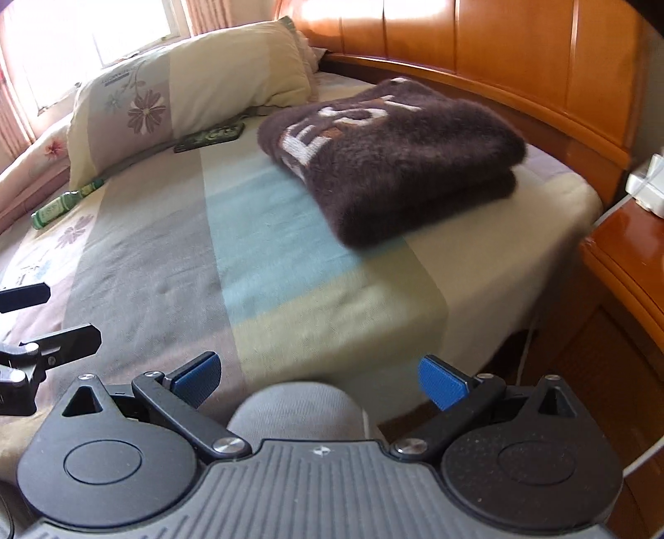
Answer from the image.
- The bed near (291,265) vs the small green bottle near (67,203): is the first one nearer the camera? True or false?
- True
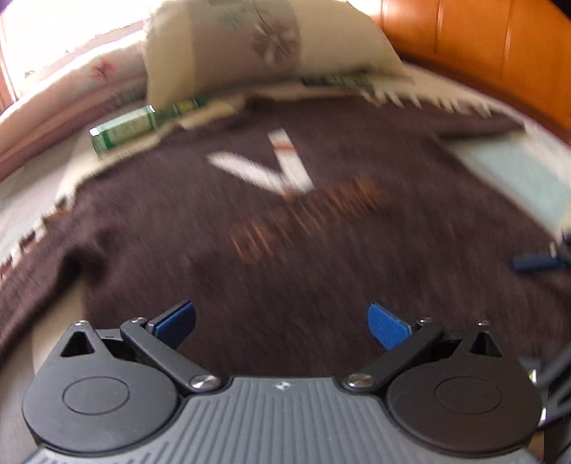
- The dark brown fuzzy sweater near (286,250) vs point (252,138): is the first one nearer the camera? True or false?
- True
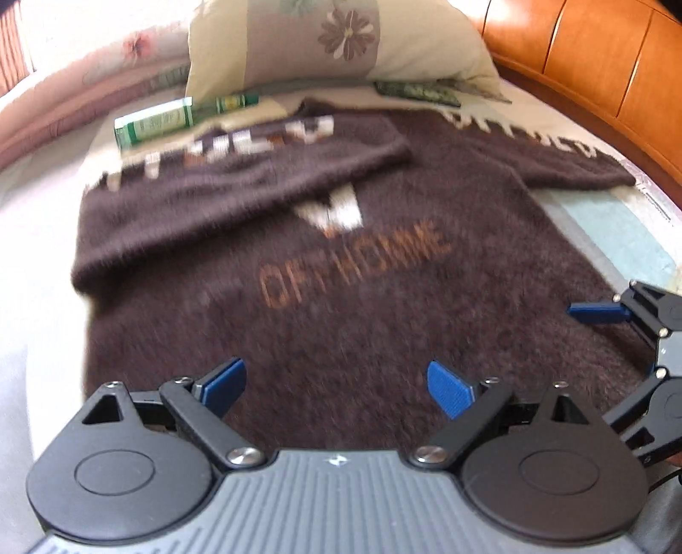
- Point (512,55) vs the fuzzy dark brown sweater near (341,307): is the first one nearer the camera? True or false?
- False
